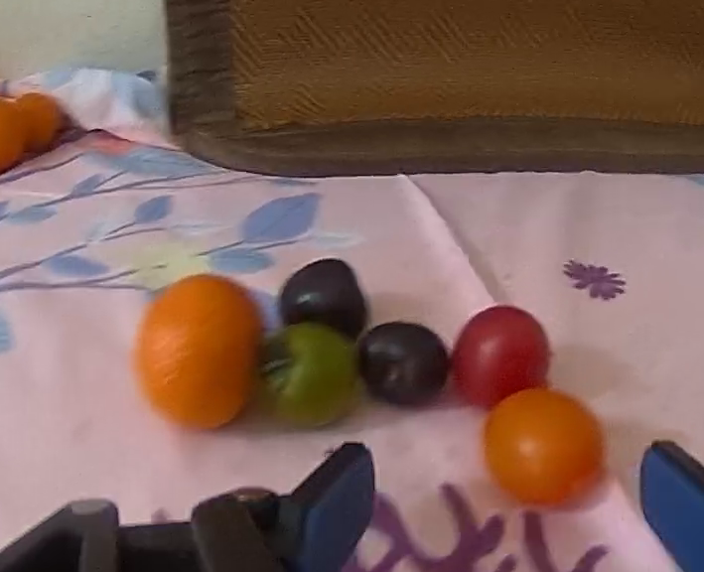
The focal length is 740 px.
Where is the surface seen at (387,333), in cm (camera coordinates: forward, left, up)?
(21.0, -1.0, -1.3)

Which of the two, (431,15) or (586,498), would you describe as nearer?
(586,498)

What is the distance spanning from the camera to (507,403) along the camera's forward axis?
183mm

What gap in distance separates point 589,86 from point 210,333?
12.98 inches

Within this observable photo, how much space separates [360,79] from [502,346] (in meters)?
0.259

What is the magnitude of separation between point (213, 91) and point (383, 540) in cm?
30.5

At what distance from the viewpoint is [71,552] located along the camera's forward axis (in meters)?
0.091

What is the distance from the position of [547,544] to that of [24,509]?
0.135m

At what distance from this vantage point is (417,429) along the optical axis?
8.14 inches

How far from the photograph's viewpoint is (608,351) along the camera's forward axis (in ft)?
0.783

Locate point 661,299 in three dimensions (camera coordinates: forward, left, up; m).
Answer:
(0.268, -0.119, -0.005)

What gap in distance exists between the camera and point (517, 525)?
177 millimetres

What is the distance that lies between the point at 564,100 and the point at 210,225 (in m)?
0.235

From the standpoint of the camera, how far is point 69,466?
0.617 ft

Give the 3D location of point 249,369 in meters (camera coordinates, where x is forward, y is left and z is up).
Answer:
(0.192, 0.027, -0.022)

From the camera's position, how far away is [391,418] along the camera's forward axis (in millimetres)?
210

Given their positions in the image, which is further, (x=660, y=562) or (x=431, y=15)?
(x=431, y=15)

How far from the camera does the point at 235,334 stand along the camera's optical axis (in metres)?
0.189

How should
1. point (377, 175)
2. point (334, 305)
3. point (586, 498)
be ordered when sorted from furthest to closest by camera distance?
point (377, 175) → point (334, 305) → point (586, 498)

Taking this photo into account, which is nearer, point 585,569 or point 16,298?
point 585,569

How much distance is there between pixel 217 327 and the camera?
0.188 meters

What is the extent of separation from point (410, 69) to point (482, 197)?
12.4cm

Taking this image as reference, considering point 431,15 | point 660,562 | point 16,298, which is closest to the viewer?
point 660,562
